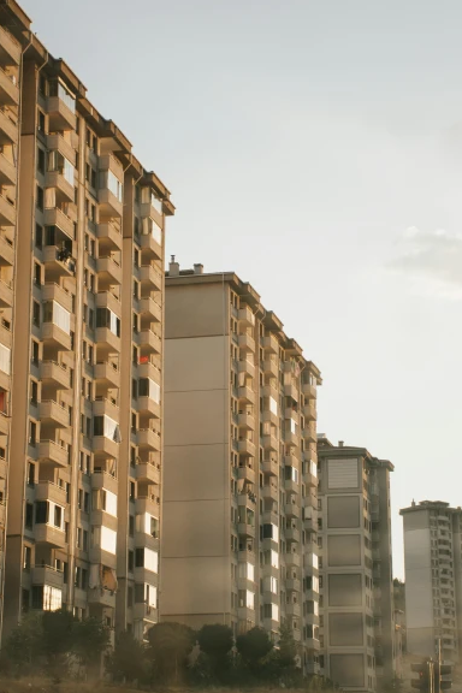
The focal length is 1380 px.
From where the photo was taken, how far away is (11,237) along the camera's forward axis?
6773 centimetres

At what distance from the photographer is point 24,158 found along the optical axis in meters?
71.1

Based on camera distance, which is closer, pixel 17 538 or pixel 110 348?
pixel 17 538

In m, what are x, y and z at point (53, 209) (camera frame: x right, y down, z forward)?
(-9.29, -7.15, 72.22)

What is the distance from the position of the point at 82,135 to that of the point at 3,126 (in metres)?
13.0

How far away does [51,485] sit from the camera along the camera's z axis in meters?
68.6

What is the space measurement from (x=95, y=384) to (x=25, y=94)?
17.1m

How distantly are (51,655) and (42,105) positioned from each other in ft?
94.8

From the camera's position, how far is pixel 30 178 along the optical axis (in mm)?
71011

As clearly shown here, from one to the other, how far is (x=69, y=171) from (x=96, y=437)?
585 inches

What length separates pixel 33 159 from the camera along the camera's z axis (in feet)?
233

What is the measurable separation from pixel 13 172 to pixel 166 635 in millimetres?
27298

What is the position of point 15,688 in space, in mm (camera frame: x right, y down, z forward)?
(-8047, 12752, 51605)

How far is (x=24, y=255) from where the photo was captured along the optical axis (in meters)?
70.4

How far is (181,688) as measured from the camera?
2839 inches

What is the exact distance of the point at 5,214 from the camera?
66468 millimetres

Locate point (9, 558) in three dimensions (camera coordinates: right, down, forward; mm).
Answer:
(-10653, 10190, 66400)

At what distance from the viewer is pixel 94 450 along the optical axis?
77504 millimetres

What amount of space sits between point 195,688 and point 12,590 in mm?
13642

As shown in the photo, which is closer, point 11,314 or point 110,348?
point 11,314
